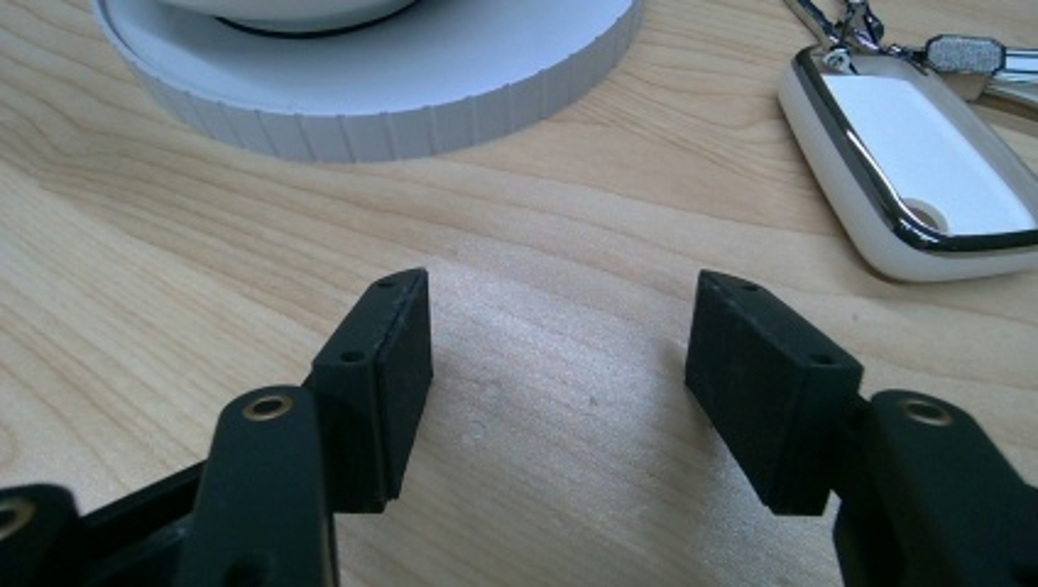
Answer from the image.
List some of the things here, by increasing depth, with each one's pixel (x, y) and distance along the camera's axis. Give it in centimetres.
1. white key fob: [921, 187]; 11.4 cm
2. white round base: [427, 79]; 13.0 cm

